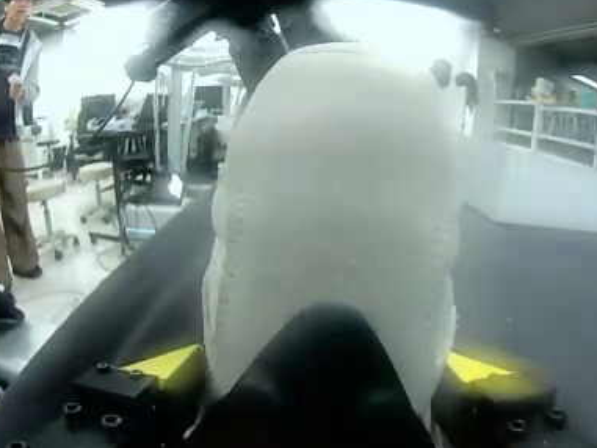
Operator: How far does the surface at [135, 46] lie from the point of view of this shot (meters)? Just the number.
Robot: 0.128
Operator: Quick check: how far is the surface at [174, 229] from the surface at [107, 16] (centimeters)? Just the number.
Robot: 522.0
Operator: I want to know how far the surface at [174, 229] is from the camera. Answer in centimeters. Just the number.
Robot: 29.0
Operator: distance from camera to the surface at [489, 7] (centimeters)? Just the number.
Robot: 375.9
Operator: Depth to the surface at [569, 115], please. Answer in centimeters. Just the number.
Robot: 260.3
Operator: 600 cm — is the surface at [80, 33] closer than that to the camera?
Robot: Yep.
